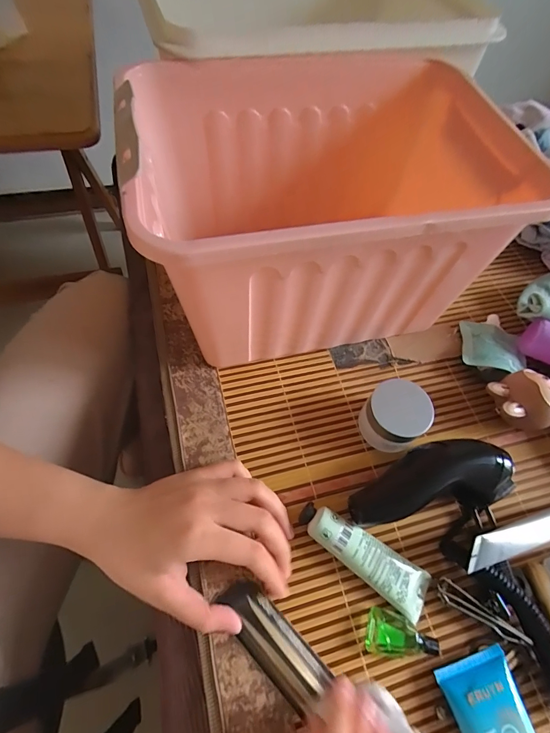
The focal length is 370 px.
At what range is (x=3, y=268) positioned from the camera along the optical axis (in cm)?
104.4

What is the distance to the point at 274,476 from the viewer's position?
312 millimetres

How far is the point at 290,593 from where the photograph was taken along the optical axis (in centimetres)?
27.2

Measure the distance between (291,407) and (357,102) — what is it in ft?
0.961

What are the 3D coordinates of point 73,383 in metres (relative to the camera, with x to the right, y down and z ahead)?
(-0.210, 0.019, 0.393)

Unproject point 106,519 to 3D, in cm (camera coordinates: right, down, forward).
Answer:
(-11.6, 10.6, 25.6)

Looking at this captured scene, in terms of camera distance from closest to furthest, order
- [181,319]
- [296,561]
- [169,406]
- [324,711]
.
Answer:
1. [324,711]
2. [296,561]
3. [169,406]
4. [181,319]

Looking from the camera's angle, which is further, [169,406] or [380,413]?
[169,406]

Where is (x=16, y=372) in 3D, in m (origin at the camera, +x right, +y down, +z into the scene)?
(-0.257, 0.007, 0.377)

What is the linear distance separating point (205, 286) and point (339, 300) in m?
0.120

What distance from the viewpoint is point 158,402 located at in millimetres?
353

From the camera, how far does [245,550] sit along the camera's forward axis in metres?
0.250

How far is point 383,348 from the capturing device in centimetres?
38.0

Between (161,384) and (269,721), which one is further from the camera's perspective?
(161,384)

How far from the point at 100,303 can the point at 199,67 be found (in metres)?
0.255

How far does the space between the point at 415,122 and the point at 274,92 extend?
0.147 metres

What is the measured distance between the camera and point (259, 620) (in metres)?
0.261

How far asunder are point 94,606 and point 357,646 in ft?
1.546

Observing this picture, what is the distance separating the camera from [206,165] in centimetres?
37.4

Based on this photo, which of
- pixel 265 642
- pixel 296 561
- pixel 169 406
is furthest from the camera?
pixel 169 406

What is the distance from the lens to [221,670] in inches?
9.78

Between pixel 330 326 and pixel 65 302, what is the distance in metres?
0.304
